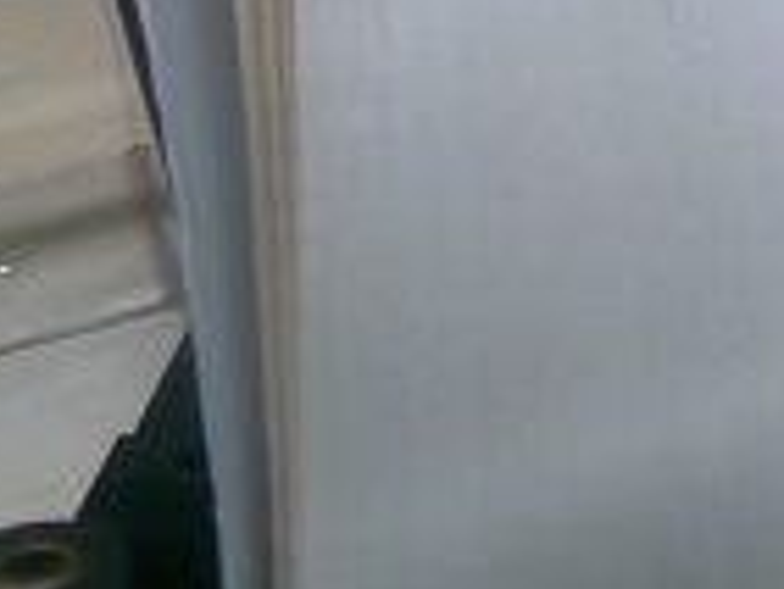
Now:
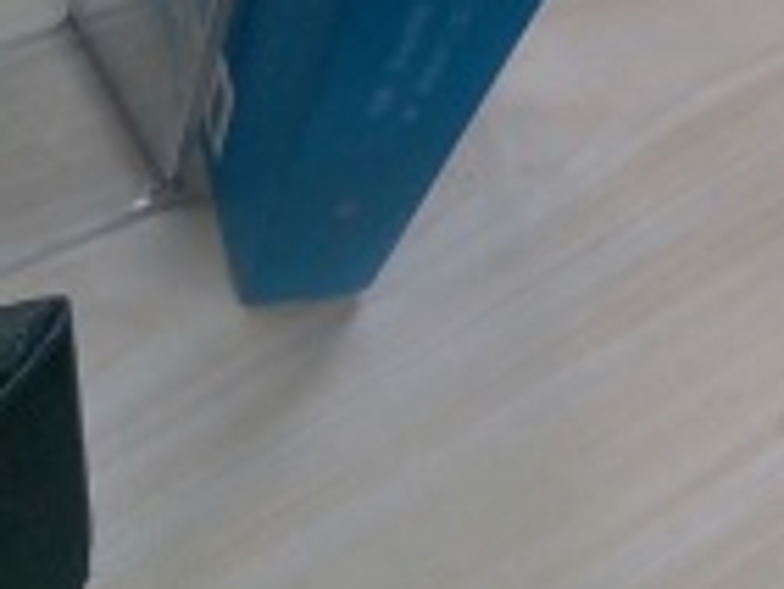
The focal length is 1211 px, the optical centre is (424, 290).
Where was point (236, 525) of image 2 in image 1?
out of view
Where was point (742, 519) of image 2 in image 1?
out of view
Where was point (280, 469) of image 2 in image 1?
out of view
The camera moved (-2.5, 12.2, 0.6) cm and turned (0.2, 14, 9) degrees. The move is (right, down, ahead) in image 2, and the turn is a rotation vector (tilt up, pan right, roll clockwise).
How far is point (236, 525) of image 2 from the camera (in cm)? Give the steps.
Match in image 1: out of view, so can't triangulate
Estimated depth ≈ 23.3 cm
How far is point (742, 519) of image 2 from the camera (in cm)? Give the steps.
Match in image 1: out of view, so can't triangulate
Estimated depth ≈ 26.8 cm
